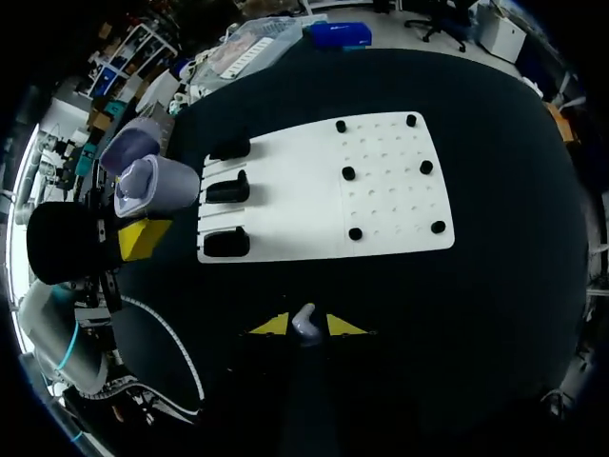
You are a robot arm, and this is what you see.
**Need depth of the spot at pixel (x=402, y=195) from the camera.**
6.9 inches

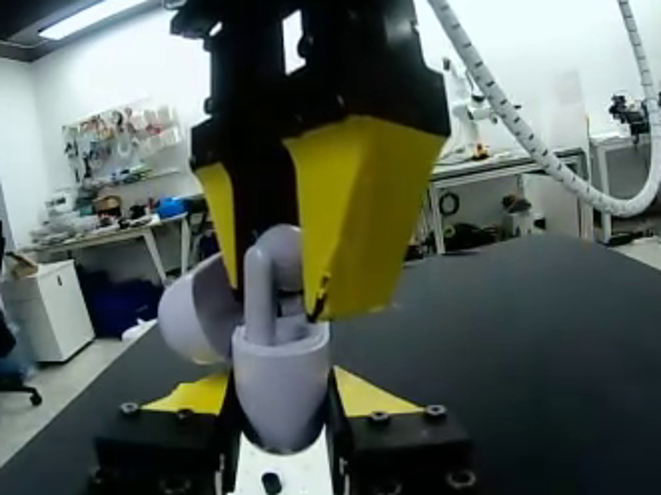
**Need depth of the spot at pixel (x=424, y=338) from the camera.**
16.7 inches

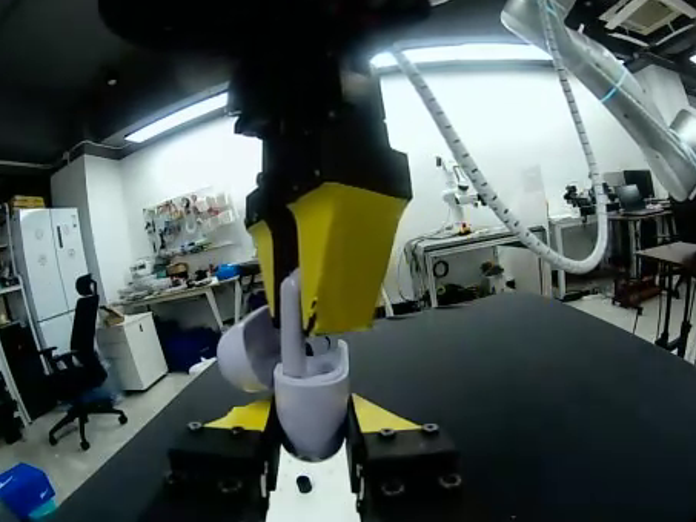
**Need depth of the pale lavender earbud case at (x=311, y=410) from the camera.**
3.6 inches

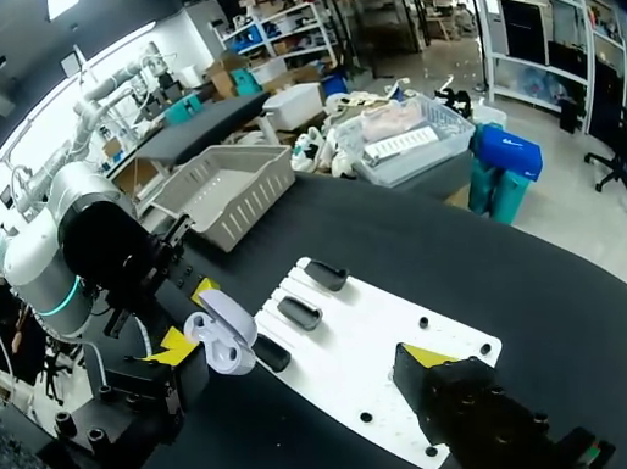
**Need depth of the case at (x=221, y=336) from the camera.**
5.7 inches

